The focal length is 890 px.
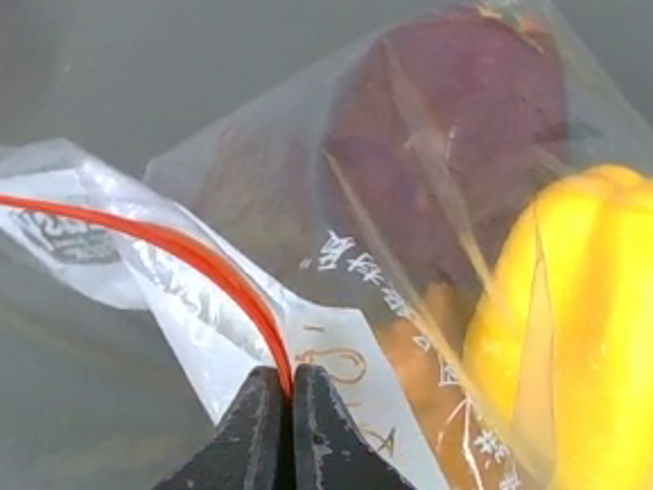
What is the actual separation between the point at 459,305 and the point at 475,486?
0.208ft

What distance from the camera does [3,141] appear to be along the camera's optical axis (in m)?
0.353

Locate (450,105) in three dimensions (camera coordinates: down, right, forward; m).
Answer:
(-0.051, 0.045, 0.327)

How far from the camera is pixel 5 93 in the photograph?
0.357m

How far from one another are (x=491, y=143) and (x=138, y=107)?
0.137 metres

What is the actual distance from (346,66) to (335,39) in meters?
0.013

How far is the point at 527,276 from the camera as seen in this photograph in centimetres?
26.5

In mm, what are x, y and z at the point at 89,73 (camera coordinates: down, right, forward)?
(-69, -95, 354)

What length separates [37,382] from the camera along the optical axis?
1.083ft

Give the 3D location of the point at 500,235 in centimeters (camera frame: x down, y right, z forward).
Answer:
(-0.3, 5.9, 30.3)

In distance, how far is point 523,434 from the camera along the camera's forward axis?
253mm

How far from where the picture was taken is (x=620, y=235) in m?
0.255

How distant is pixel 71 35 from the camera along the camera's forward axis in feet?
1.178

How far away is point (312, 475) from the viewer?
9.5 cm

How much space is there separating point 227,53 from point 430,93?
8.2 centimetres

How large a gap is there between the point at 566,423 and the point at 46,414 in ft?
0.620

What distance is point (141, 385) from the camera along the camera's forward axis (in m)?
0.325

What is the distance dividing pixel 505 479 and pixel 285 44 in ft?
0.609
